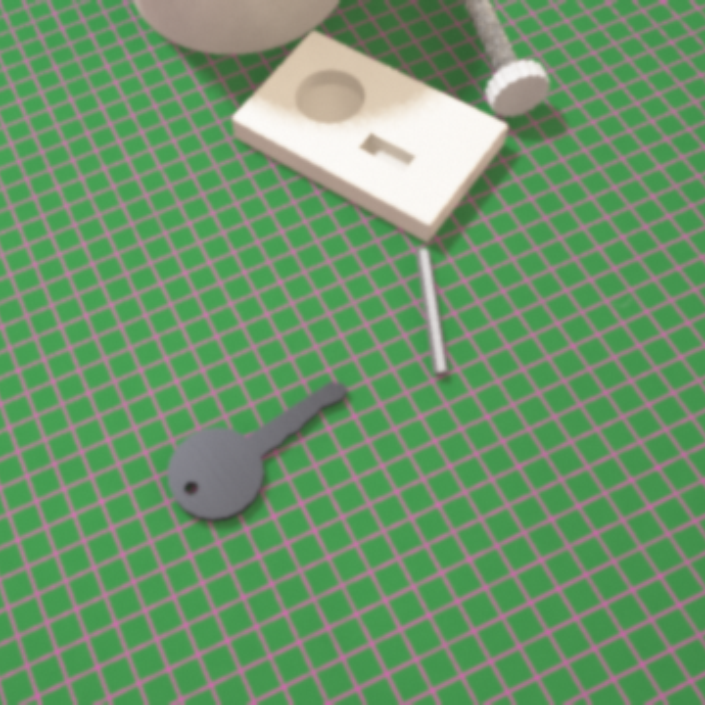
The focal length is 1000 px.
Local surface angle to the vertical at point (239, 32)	3 degrees
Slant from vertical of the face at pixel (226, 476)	90 degrees
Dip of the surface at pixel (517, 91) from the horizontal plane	89 degrees
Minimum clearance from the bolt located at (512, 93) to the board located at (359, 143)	0.5 cm
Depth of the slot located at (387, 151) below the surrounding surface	0.6 cm
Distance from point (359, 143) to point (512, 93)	5.2 cm
